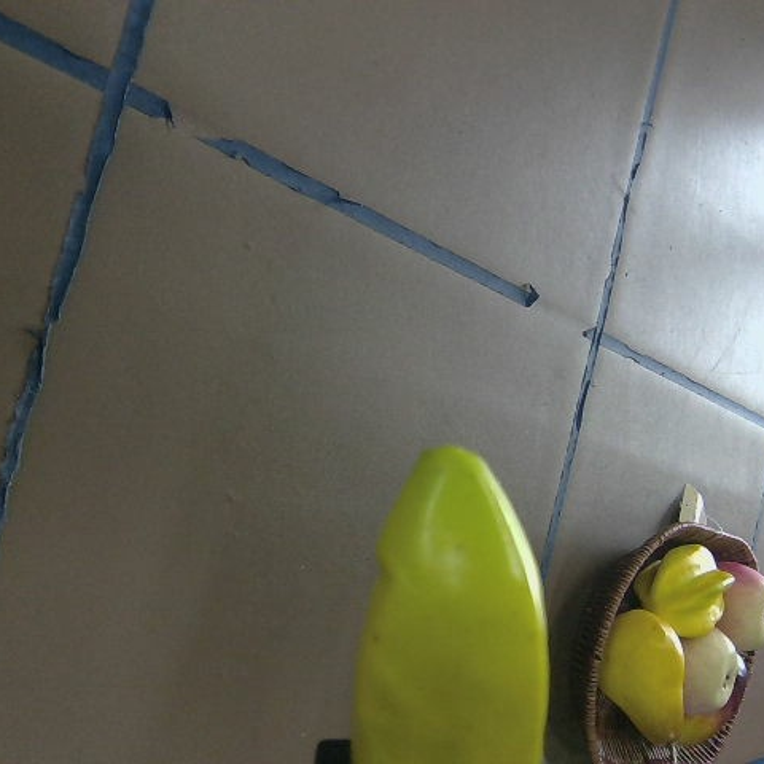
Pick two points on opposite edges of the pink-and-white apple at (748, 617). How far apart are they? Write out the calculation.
Real size ≈ 7.1 cm
Edges: (748, 567), (748, 650)
Size in the image = 650 − 567 = 83 px
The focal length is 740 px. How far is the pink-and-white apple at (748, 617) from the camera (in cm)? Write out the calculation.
Depth = focal length × real size ÷ size in the image = 740 × 7.1 ÷ 83 = 63.3 cm
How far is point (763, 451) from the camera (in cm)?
82.4
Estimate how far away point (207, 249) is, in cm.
34.9
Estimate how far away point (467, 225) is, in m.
0.465
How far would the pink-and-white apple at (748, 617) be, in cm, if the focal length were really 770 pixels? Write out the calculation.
Depth = focal length × real size ÷ size in the image = 770 × 7.1 ÷ 83 = 65.9 cm
